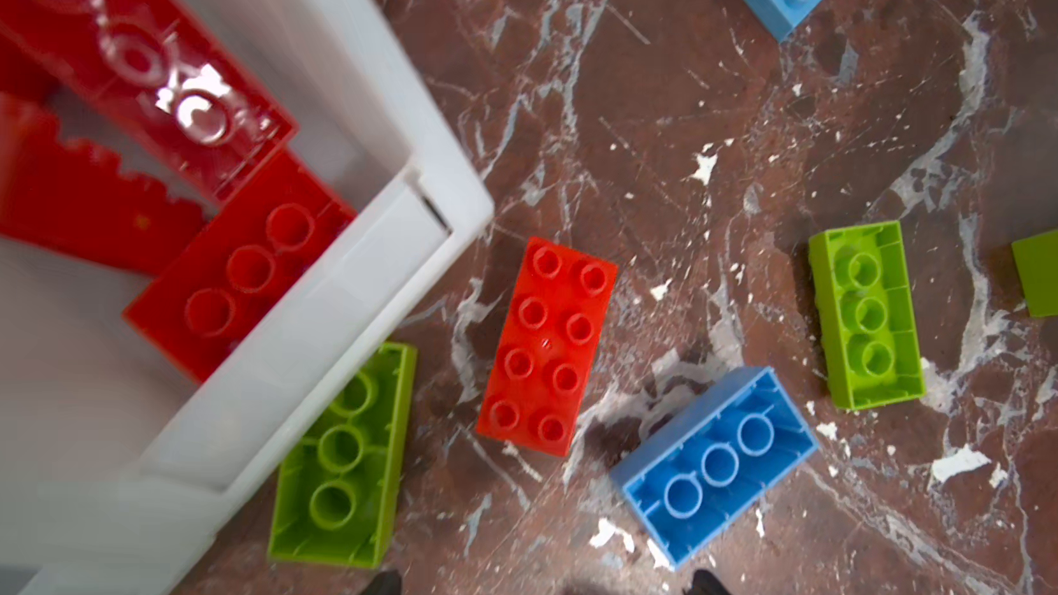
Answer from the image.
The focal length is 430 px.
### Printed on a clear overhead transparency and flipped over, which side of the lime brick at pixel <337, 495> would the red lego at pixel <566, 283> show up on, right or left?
left

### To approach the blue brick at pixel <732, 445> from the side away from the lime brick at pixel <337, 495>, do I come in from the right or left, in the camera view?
right

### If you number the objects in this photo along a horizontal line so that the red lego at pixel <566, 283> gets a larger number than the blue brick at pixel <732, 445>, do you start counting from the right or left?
right

